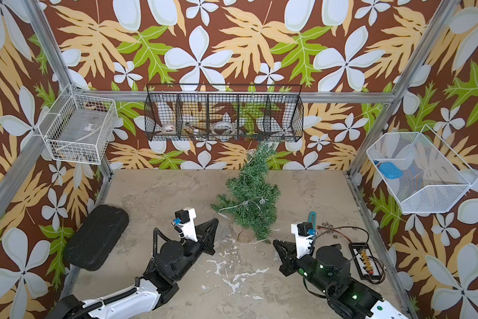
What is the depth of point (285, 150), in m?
1.175
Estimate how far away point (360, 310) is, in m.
0.540
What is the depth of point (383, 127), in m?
1.044
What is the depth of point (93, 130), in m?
0.868
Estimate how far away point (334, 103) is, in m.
0.993
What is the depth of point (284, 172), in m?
1.245
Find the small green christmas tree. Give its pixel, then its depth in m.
(252, 200), 0.786 m
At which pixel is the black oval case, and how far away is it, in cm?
(91, 244), 91.1 cm
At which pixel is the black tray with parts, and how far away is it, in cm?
(363, 253), 94.7 cm
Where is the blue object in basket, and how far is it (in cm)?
(389, 169), 88.1 cm
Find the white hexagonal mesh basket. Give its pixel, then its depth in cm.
(433, 177), 80.0 cm
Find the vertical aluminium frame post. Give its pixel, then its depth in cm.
(390, 107), 97.7 cm
